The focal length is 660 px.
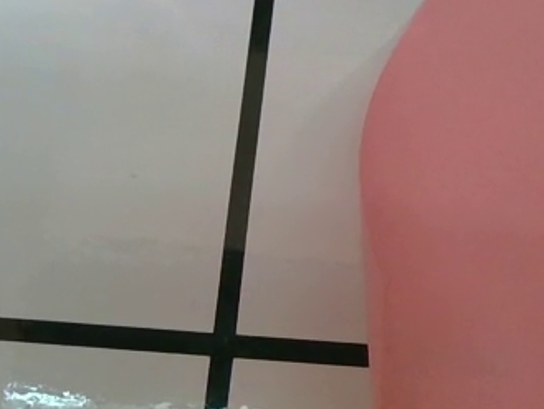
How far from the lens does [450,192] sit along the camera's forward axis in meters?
0.116

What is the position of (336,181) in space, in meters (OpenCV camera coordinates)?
(0.012, -0.004, 0.120)

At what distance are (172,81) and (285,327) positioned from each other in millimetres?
52

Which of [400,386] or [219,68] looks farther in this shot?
[219,68]

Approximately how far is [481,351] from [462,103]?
0.151ft

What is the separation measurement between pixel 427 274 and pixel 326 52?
0.047 metres

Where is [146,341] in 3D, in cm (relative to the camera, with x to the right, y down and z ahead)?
(-2.1, 2.4, 11.6)

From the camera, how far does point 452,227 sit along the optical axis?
0.373 feet

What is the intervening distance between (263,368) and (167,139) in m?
0.046

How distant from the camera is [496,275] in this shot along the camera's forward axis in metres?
0.110

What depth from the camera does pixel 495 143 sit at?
117mm

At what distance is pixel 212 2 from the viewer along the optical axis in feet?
0.440

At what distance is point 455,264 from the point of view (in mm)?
112

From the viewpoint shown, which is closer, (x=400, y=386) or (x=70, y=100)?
(x=400, y=386)

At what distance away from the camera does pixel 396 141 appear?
0.120 metres

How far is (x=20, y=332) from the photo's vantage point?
120mm

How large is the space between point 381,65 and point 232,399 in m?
0.067

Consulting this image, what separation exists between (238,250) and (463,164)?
0.044 metres

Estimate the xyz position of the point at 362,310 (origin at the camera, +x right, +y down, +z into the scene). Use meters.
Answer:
(0.016, 0.018, 0.113)

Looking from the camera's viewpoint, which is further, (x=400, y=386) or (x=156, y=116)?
(x=156, y=116)

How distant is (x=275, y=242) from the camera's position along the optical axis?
0.118 meters
